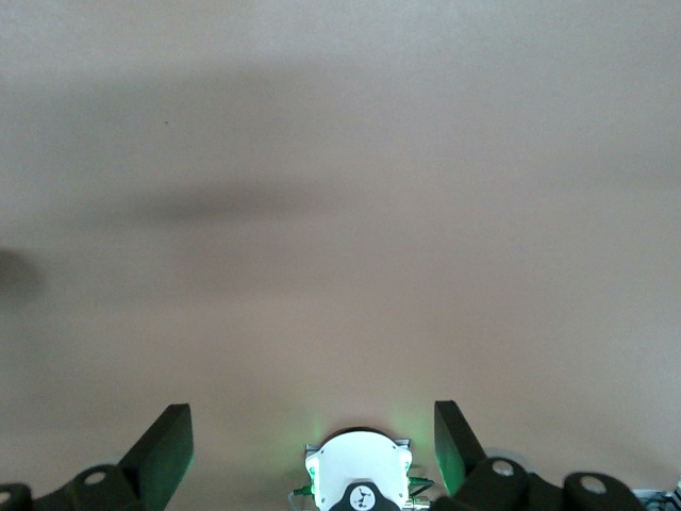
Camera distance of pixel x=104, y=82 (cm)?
42.6
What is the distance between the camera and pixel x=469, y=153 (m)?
0.479
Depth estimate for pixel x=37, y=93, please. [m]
0.428
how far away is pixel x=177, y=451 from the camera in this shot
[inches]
5.3
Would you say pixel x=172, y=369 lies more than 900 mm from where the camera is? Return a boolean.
False
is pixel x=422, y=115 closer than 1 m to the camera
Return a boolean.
True
